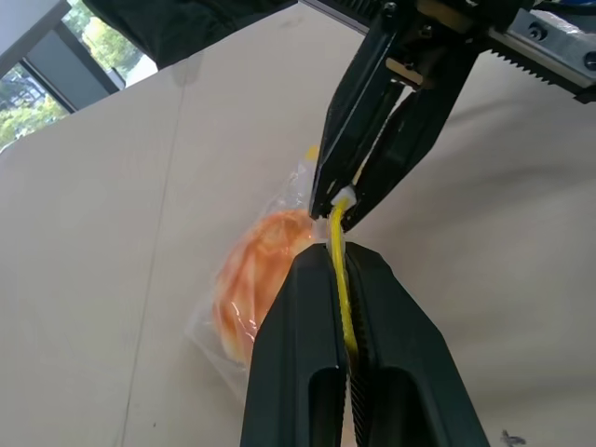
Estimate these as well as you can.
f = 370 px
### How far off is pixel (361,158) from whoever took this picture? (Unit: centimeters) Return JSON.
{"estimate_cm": 12.6}

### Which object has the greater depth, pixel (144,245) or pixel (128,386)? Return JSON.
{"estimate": "pixel (144,245)"}

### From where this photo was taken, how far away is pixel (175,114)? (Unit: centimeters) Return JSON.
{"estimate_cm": 43.6}

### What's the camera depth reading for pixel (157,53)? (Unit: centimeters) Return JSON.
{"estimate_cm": 69.4}

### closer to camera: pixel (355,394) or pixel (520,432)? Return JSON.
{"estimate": "pixel (355,394)"}

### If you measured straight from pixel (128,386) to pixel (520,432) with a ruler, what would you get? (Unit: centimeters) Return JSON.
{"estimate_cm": 21.3}

